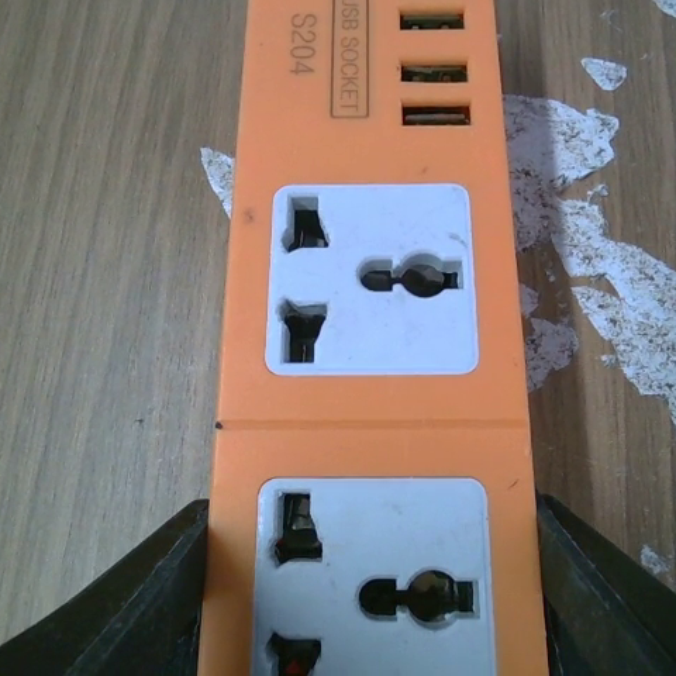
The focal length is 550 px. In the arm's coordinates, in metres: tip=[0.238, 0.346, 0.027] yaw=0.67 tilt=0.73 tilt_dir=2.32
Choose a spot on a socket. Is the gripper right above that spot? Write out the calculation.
Socket: at (393, 599)
Where the gripper would land: (372, 529)
Offset right in the image ≈ 0.004 m
Offset up in the image ≈ -0.010 m
Image right, in the arm's axes = (cos(yaw), sin(yaw)) = (cos(0.67), sin(0.67)) = (0.784, 0.621)
Image up, in the arm's axes = (-sin(yaw), cos(yaw)) = (-0.621, 0.784)
Move = offset right × image right + offset up × image up = 0.004 × (0.784, 0.621) + (-0.010) × (-0.621, 0.784) = (0.009, -0.005) m
New position = tip + move = (0.238, 0.346) + (0.009, -0.005) = (0.247, 0.341) m
Length of the move = √(0.009² + (-0.005)²) = 0.010 m
Lined up (within 0.02 m)? 0.010 < 0.02, so yes
